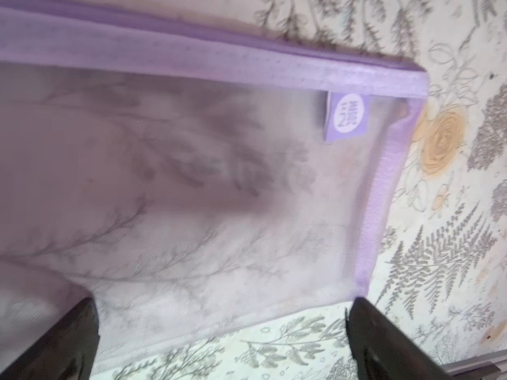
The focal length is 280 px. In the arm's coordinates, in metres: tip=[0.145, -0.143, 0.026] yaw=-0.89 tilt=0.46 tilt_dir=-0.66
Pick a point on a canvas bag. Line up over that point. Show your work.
Canvas bag: pixel (75, 148)
Going straight down, the gripper lands at: (209, 272)
Gap right in the picture ≈ -0.037 m
Gap up in the picture ≈ 0.054 m
Picture right, in the arm's axes = (cos(yaw), sin(yaw)) = (cos(-0.89), sin(-0.89)) = (0.629, -0.777)
Picture up, in the arm's axes = (-sin(yaw), cos(yaw)) = (0.777, 0.629)
Move = gap right × picture right + gap up × picture up = -0.037 × (0.629, -0.777) + 0.054 × (0.777, 0.629) = (0.019, 0.063) m
New position = tip + move = (0.145, -0.143) + (0.019, 0.063) = (0.164, -0.080) m
Length of the move = √(0.019² + 0.063²) = 0.066 m
Lined up before the move (within 0.02 m)? 0.066 ≥ 0.02, so no
